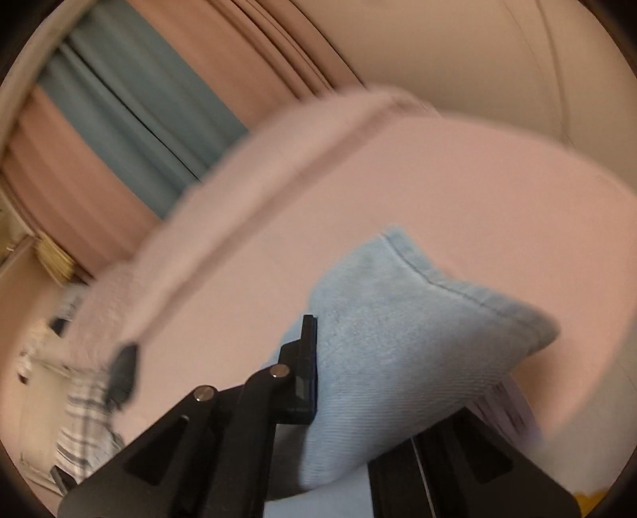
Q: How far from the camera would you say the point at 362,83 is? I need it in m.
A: approx. 1.106 meters
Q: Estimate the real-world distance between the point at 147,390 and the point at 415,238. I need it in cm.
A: approx. 78.8 centimeters
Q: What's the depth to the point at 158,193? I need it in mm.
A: approx. 1175 millimeters
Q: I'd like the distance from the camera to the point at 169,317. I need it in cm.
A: approx. 68.2 centimeters
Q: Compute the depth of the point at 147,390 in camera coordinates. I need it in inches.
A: approx. 20.2 inches
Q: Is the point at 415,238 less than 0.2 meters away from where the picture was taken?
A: nope
